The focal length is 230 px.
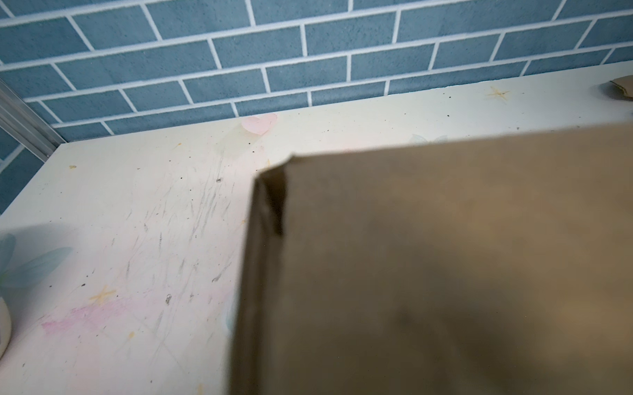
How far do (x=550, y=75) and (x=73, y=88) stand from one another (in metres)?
0.69

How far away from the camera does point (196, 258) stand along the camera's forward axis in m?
0.22

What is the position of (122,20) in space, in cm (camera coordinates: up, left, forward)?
(20.5, 24.0, 30.6)

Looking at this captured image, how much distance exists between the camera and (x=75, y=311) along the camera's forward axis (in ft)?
0.65

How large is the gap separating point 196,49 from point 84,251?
0.889 ft

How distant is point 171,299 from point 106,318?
5.6 cm

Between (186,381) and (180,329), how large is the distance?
0.04 m

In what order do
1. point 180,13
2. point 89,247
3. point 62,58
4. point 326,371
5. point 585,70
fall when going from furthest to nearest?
point 585,70
point 62,58
point 180,13
point 89,247
point 326,371

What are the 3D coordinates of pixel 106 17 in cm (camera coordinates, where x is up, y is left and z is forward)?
(20.6, 25.7, 30.2)

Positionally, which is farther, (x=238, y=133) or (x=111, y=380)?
(x=238, y=133)

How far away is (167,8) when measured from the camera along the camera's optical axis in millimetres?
302

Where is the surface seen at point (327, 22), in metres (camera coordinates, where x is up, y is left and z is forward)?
(0.214, -0.014, 0.327)

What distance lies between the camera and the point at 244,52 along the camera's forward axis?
0.34 m

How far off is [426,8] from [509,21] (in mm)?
124

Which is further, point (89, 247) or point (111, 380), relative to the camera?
point (89, 247)

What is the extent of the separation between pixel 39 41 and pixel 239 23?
0.26 metres

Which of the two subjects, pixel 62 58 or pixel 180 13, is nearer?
pixel 180 13

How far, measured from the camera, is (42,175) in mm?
325

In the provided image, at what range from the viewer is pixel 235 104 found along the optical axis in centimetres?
39.4

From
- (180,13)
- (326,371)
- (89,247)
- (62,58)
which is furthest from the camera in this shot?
(62,58)

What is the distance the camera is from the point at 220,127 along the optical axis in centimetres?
35.4

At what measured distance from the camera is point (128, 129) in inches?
15.94

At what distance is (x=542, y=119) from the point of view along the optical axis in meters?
0.30
